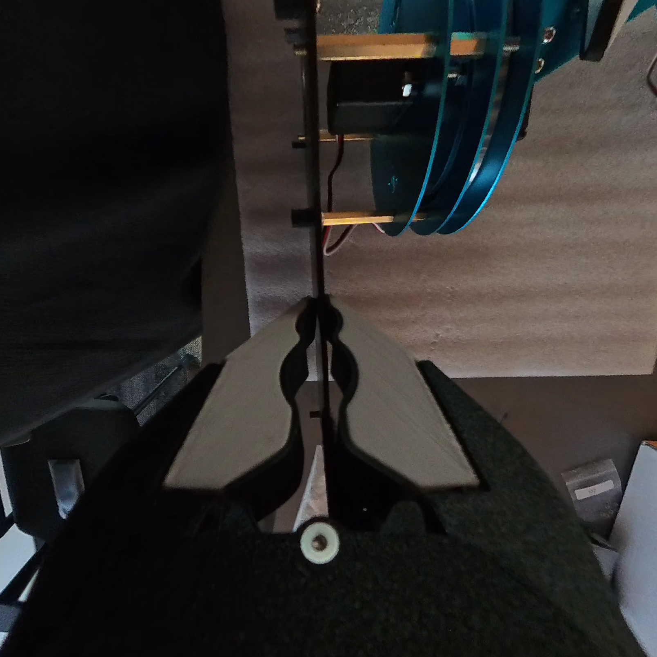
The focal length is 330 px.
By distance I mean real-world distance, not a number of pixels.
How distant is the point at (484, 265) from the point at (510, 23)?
15.6 cm

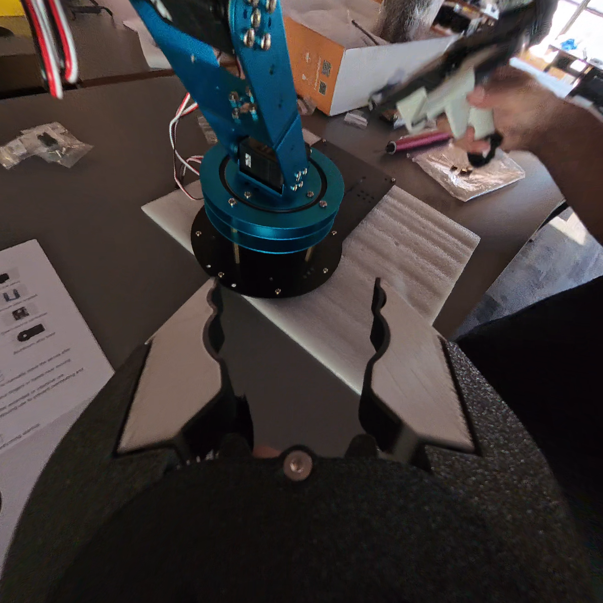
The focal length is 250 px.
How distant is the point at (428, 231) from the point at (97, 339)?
37.1 cm

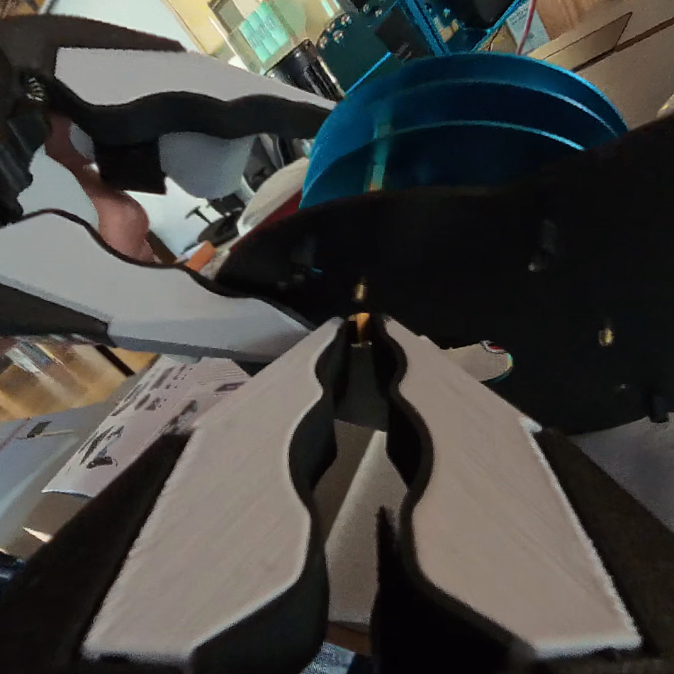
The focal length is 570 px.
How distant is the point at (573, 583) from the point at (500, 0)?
31.0 cm

